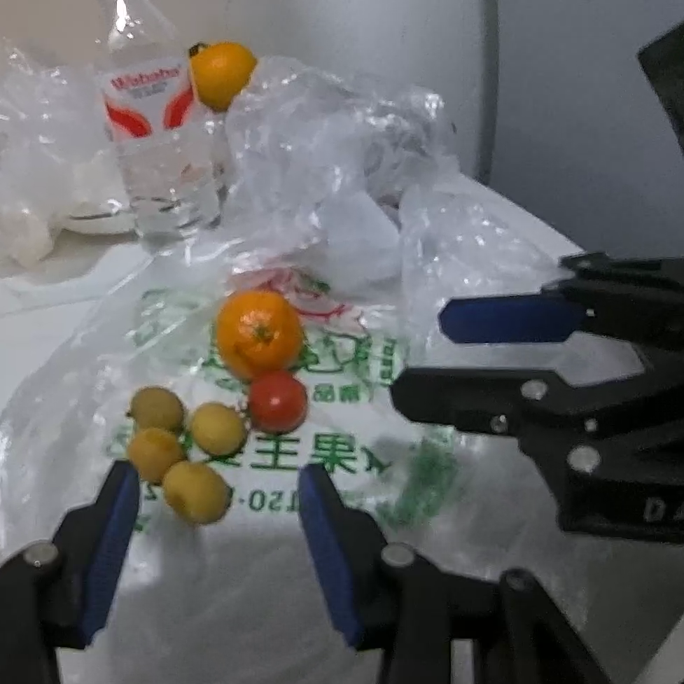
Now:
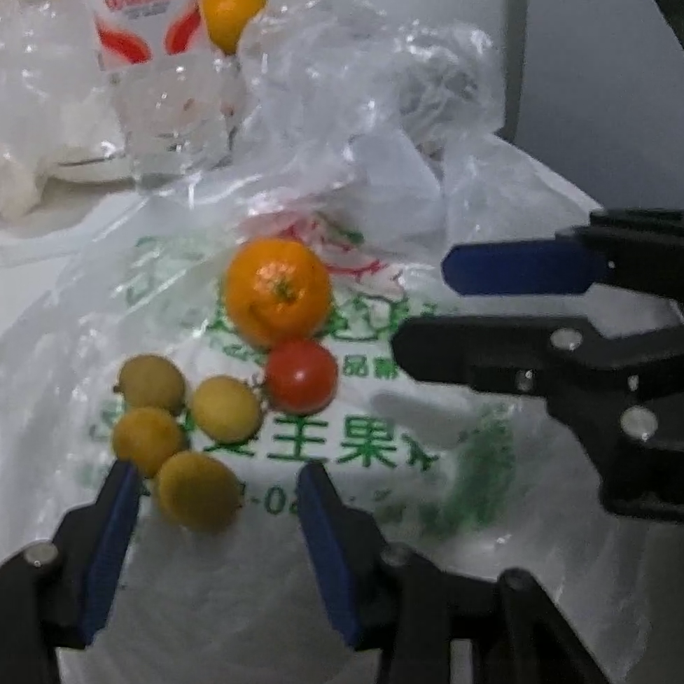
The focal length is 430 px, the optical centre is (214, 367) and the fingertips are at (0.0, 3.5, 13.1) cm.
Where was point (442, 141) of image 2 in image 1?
[401, 194]
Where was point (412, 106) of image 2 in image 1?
[376, 165]
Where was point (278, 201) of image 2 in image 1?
[258, 260]
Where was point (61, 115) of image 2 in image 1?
[72, 174]
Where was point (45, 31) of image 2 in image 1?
[57, 99]
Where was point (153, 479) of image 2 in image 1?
[160, 485]
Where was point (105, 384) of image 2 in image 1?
[119, 410]
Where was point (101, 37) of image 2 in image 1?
[109, 111]
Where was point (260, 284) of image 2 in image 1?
[243, 328]
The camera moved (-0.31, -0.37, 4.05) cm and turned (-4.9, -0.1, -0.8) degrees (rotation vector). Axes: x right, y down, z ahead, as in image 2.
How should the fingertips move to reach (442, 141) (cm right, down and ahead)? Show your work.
Match in image 1: (401, 194)
Lens distortion: too large to triangulate
Depth ≈ 17.2 cm
Right of the camera ≈ 11.4 cm
Down from the camera ≈ -11.4 cm
From the fingertips = (right, down, depth) - fingertips = (11.4, -11.4, 17.2) - (0.0, 3.5, 13.1) = (11.4, -14.9, 4.1) cm
Would closing now pinch that exact spot? no
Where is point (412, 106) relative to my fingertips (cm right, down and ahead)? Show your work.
Match in image 1: (376, 165)
Lens distortion: too large to triangulate
Depth ≈ 16.9 cm
Right of the camera ≈ 9.9 cm
Down from the camera ≈ -13.1 cm
From the fingertips = (right, down, depth) - fingertips = (9.9, -13.1, 16.9) - (0.0, 3.5, 13.1) = (9.9, -16.6, 3.8) cm
Would closing now pinch that exact spot? no
